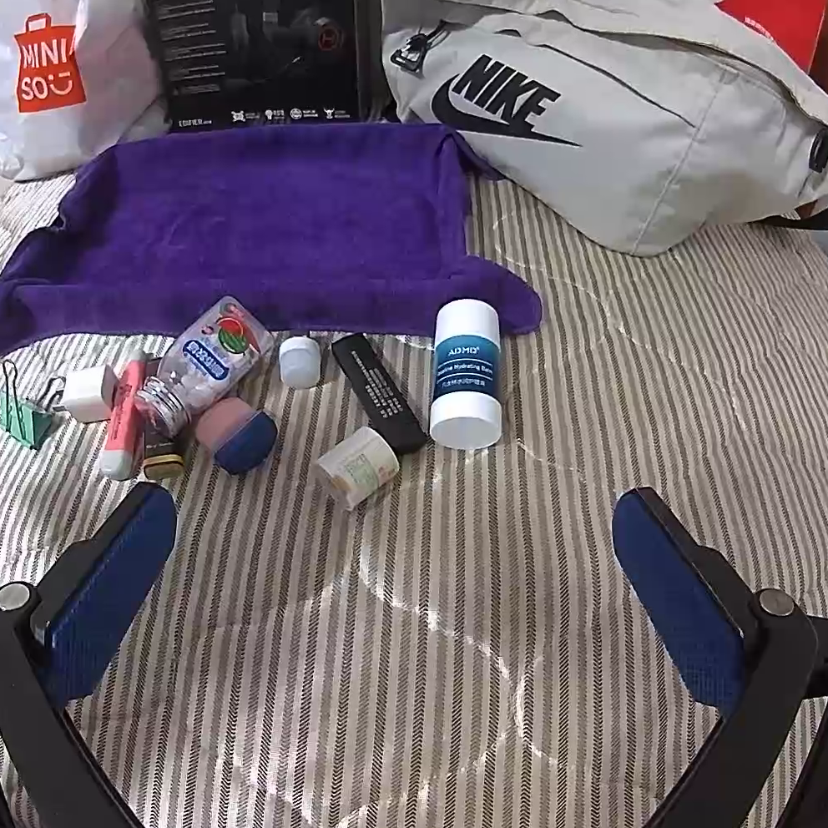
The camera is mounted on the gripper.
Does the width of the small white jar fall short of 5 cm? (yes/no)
Yes.

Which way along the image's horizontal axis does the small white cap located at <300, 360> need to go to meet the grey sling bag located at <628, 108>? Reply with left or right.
Right.

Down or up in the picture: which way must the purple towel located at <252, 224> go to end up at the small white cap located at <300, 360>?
Down.

